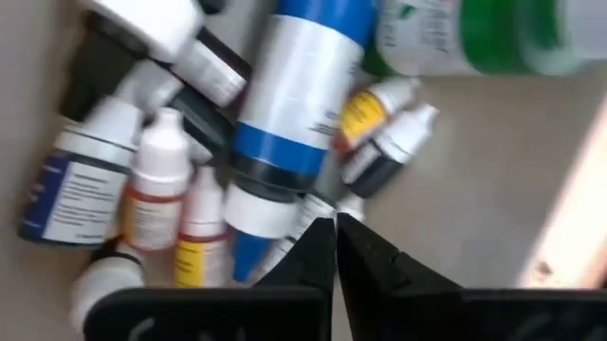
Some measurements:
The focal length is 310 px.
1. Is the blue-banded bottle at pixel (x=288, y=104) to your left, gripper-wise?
Yes.
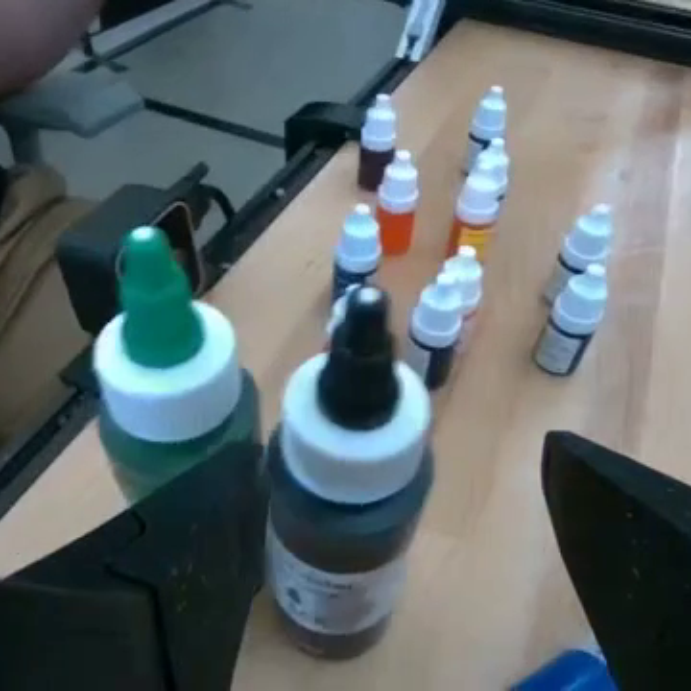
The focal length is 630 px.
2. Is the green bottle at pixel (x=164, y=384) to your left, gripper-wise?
Yes.
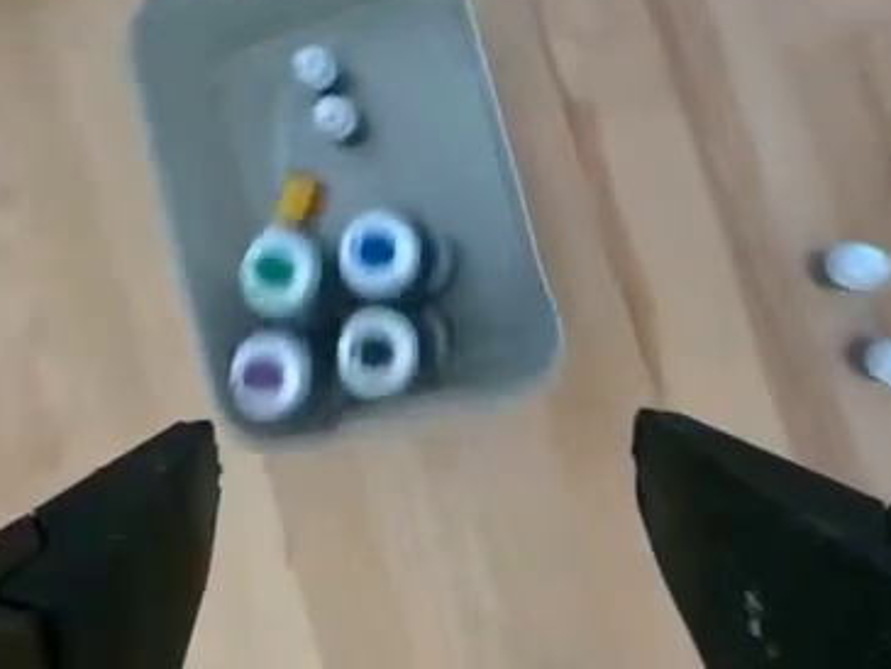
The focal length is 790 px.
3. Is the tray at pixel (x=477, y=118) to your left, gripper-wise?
No.
